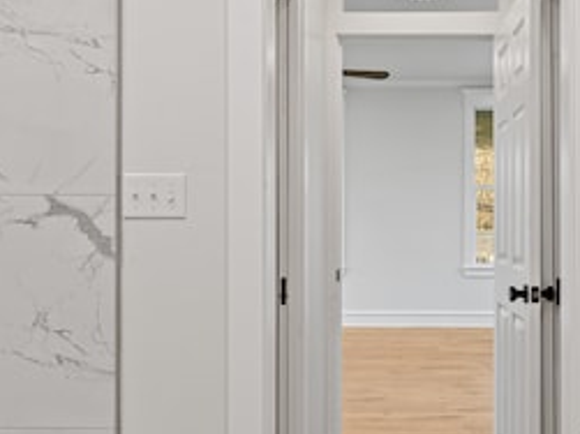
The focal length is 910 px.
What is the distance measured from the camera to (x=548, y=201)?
9.61ft

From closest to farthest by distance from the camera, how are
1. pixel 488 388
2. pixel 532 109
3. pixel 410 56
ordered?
pixel 532 109 → pixel 488 388 → pixel 410 56

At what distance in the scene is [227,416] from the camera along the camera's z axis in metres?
2.14

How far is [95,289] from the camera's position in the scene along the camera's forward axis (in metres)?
2.18

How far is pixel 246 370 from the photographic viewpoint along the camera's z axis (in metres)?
2.13

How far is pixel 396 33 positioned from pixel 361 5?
1.42 meters

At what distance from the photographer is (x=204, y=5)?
7.09ft

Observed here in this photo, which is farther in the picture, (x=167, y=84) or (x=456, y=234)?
(x=456, y=234)

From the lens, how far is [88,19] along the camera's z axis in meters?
2.19

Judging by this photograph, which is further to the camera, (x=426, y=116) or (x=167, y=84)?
(x=426, y=116)

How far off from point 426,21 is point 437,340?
14.9 feet

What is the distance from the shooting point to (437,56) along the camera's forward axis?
7.74m

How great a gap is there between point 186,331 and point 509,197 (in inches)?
66.5

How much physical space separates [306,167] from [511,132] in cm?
80

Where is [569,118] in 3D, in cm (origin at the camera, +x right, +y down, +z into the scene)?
(65, -23, 204)

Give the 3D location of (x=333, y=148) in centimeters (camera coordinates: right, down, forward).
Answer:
(19, -29, 382)

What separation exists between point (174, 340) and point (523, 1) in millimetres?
1716

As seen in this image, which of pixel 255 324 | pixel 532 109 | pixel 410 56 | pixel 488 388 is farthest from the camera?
pixel 410 56

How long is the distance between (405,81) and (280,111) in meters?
5.69

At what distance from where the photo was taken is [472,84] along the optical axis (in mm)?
8643

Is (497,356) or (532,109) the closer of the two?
(532,109)

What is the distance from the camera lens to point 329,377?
3752 mm

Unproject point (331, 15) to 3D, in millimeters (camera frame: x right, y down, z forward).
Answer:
(181, -841, 3799)
